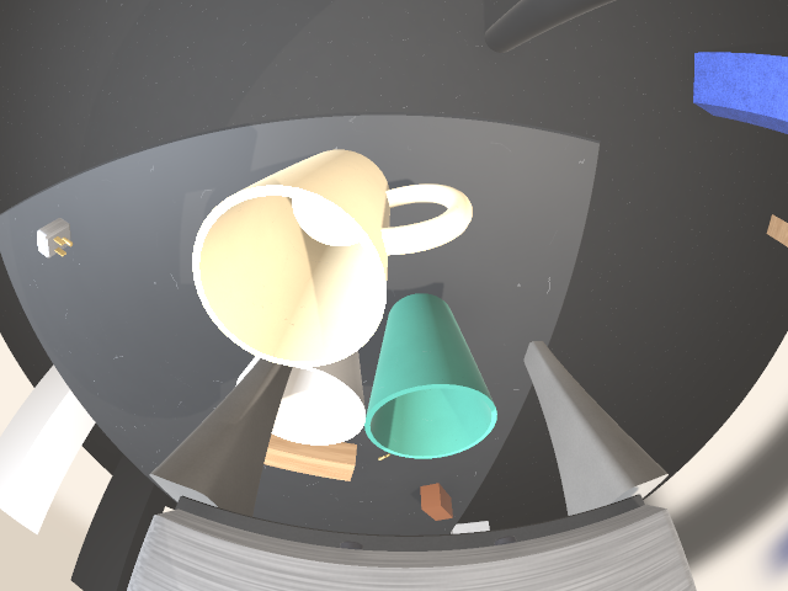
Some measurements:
1. the move, not forward, that aims the claw at the plug? Answer in a sentence.
Jog 0.337 metres left and 0.055 metres up.
2. Along the tool's pointing axis, how far past the tip is the block at (436, 501)? Tell me briefly.
0.070 metres in the pointing direction.
3. What left/right and up/down correction puts the cup at (320, 403) dead ahead of the jaws? Tell me briefly.
0.067 metres left and 0.097 metres down, roughly.
4. up/down in my cam frame to face the mug at (309, 259)
Tell me briefly.
Up, in its own frame.
5. Is the block at (436, 501) on the left or right of the gripper as seen in the photo? Tell me briefly.
Right, as far as I can tell.
6. To point the jaws dead-on at the block at (313, 458), how much should they move horizontally and vertically in the gripper's frame? Answer in a sentence.
Slide 0.100 metres left and 0.222 metres down.
